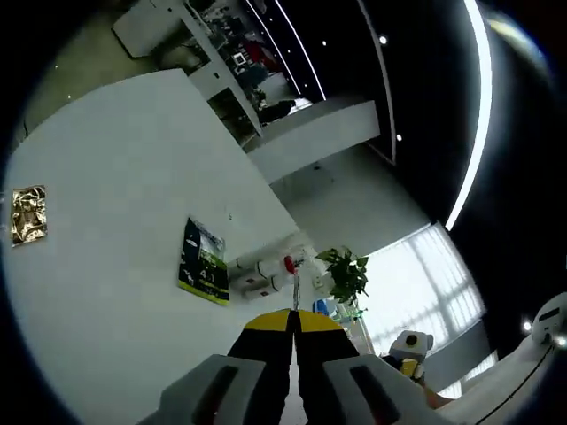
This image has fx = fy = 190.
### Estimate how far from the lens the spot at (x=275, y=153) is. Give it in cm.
The depth is 262.9 centimeters.

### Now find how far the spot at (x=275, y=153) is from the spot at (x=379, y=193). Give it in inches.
The distance is about 72.0 inches.

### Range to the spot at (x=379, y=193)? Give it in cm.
Around 291.9 centimeters.

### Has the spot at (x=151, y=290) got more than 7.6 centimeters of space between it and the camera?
yes

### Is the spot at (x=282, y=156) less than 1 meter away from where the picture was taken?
no

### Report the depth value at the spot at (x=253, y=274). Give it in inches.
Looks like 13.6 inches.

